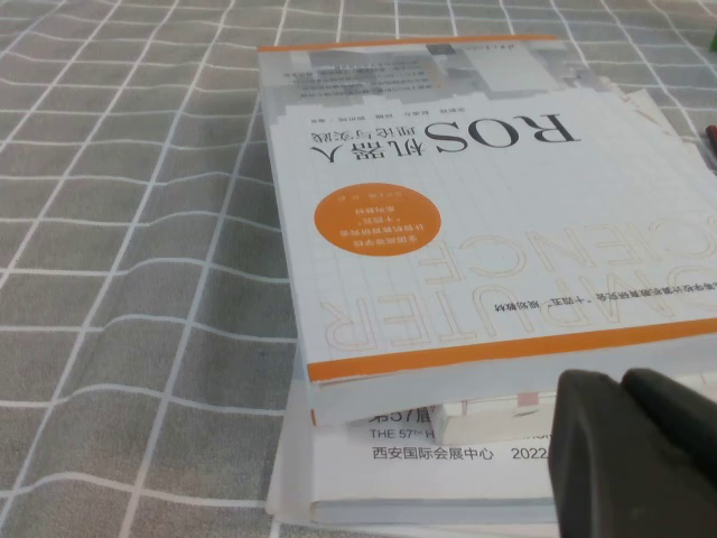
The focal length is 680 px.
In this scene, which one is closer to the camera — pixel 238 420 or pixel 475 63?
pixel 238 420

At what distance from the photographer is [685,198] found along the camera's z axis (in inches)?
11.35

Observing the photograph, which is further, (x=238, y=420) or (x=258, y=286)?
(x=258, y=286)

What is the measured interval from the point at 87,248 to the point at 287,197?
0.12 meters

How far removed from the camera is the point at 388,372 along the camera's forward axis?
21.9 centimetres

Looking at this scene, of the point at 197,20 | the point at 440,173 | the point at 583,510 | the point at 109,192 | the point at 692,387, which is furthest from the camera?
the point at 197,20

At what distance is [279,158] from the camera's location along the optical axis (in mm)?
310

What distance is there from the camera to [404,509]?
9.01 inches

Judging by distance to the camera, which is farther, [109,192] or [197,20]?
[197,20]

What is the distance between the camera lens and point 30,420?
10.31 inches

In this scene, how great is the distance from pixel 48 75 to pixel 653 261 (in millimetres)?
420

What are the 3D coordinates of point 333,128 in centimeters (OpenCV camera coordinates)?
(-0.9, -7.3, 33.1)

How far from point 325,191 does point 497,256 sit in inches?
3.13

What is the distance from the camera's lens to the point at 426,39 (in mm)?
413

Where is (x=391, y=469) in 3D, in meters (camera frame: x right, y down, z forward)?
(0.014, 0.066, 0.236)

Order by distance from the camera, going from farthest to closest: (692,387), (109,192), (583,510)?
(109,192) → (692,387) → (583,510)

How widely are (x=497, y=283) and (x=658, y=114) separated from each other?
243mm

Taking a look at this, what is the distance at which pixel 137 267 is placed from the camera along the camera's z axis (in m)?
0.32

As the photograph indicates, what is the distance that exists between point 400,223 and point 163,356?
0.11 meters

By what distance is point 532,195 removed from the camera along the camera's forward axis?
0.29 m

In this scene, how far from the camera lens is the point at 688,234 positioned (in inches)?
10.64

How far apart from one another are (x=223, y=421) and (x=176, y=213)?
0.14m

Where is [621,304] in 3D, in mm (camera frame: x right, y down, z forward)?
(95, 9, 240)
